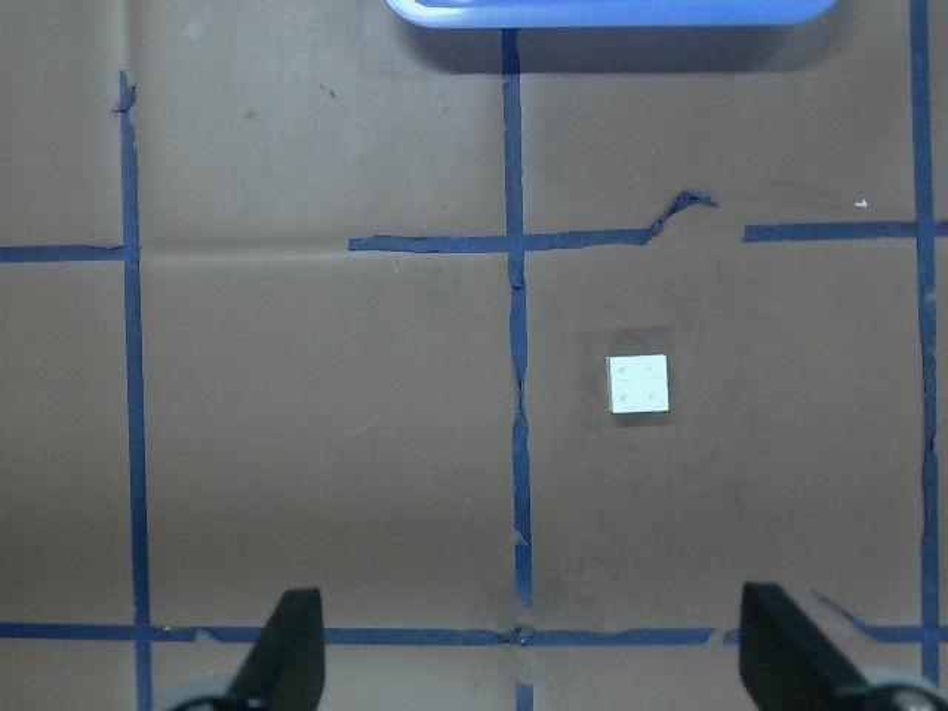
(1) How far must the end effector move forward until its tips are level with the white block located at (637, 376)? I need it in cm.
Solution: ~23.8 cm
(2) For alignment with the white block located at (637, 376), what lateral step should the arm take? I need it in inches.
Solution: right by 3.1 in
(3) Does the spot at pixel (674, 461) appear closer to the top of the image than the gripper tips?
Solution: yes
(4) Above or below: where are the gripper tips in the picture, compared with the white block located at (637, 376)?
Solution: below
